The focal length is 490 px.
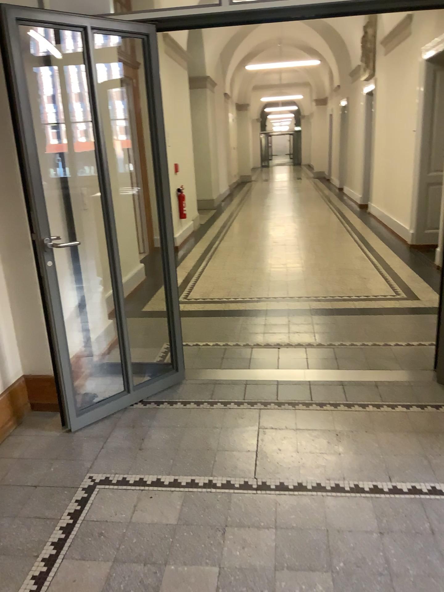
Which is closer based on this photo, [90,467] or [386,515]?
[386,515]

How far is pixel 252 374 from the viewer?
3268 millimetres

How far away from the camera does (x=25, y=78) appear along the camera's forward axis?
95.0 inches

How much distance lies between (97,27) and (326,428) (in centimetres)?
235

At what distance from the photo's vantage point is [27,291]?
280cm

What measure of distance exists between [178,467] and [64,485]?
524mm

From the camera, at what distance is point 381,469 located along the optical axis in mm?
2256

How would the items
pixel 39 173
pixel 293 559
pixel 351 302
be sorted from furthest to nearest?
1. pixel 351 302
2. pixel 39 173
3. pixel 293 559

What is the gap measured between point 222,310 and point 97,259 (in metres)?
1.40

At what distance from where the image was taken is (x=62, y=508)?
2117mm

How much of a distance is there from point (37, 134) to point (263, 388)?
193 centimetres

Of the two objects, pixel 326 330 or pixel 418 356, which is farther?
pixel 326 330

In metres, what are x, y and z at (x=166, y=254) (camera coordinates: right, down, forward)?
(-0.33, -0.21, 2.94)

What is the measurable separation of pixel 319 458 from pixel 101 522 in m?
1.03

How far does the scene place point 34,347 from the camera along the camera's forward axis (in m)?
2.90

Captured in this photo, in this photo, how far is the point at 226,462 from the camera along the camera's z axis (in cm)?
236

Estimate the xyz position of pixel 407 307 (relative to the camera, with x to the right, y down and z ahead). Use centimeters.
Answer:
(164, 16, 434)

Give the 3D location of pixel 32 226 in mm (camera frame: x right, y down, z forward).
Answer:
(-902, -301, 2352)

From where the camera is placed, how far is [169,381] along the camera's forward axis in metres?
3.13

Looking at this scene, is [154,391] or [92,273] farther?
[92,273]

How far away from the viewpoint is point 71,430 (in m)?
2.69

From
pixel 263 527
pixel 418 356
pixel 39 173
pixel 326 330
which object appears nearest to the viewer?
pixel 263 527

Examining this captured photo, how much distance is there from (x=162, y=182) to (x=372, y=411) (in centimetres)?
175
